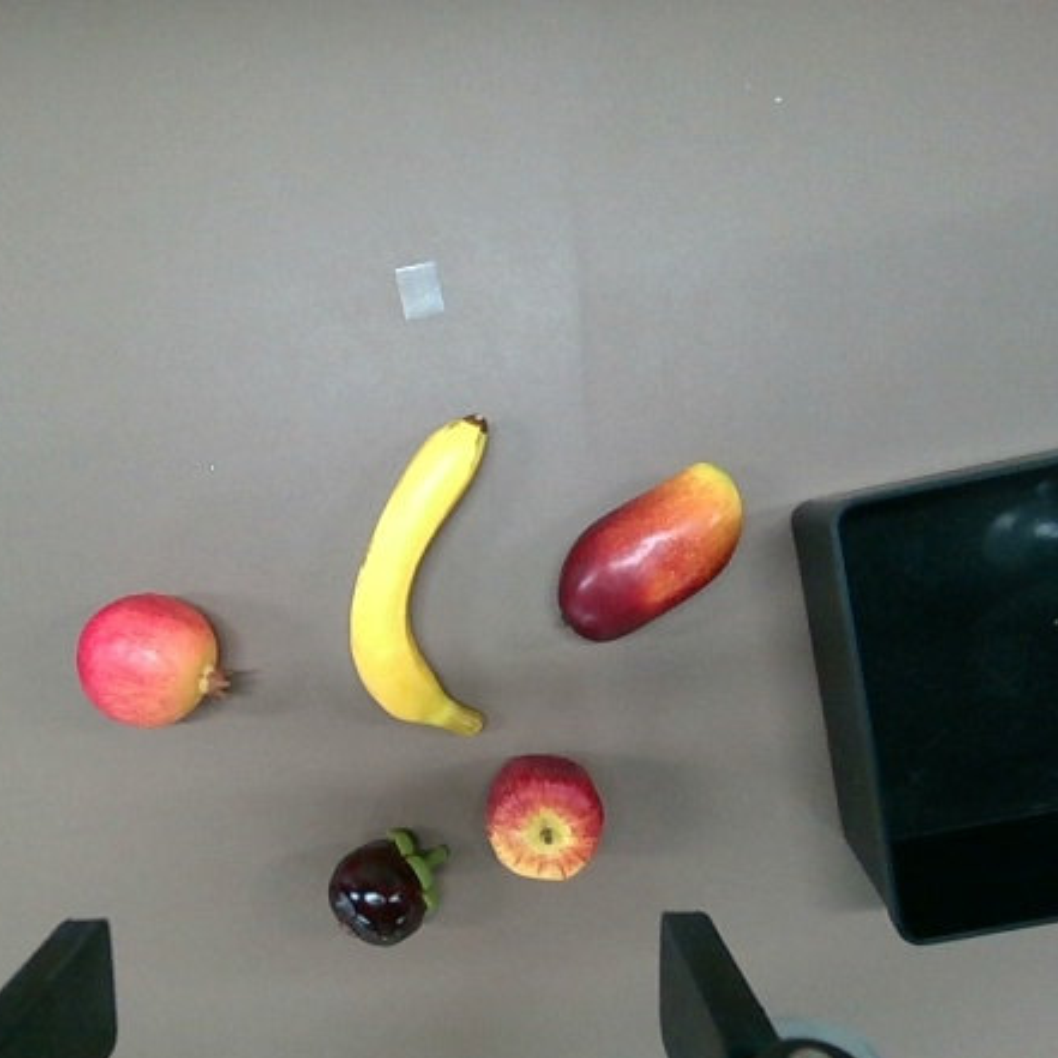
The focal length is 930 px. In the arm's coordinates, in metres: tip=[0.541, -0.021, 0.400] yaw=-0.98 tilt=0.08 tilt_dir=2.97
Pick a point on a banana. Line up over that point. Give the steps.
Banana: at (385, 584)
Spot straight below the gripper: (470, 593)
Gap right in the image ≈ -0.047 m
Gap up in the image ≈ 0.010 m
Image right, in the arm's axes = (cos(yaw), sin(yaw)) = (cos(-0.98), sin(-0.98)) = (0.557, -0.830)
Image up, in the arm's axes = (-sin(yaw), cos(yaw)) = (0.830, 0.557)
Move = gap right × image right + gap up × image up = -0.047 × (0.557, -0.830) + 0.010 × (0.830, 0.557) = (-0.018, 0.045) m
Target = tip + move = (0.541, -0.021) + (-0.018, 0.045) = (0.523, 0.024) m
Distance to move = √((-0.018)² + 0.045²) = 0.048 m
Already lined up (within 0.02 m)? 0.048 ≥ 0.02, so no
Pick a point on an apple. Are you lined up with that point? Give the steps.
Apple: at (540, 819)
Spot straight below the gripper: (470, 593)
Gap right in the image ≈ 0.040 m
Gap up in the image ≈ -0.117 m
Image right, in the arm's axes = (cos(yaw), sin(yaw)) = (cos(-0.98), sin(-0.98)) = (0.557, -0.830)
Image up, in the arm's axes = (-sin(yaw), cos(yaw)) = (0.830, 0.557)
Move = gap right × image right + gap up × image up = 0.040 × (0.557, -0.830) + (-0.117) × (0.830, 0.557) = (-0.075, -0.098) m
Target = tip + move = (0.541, -0.021) + (-0.075, -0.098) = (0.466, -0.119) m
Distance to move = √((-0.075)² + (-0.098)²) = 0.123 m
Lined up (within 0.02 m)? 0.123 ≥ 0.02, so no
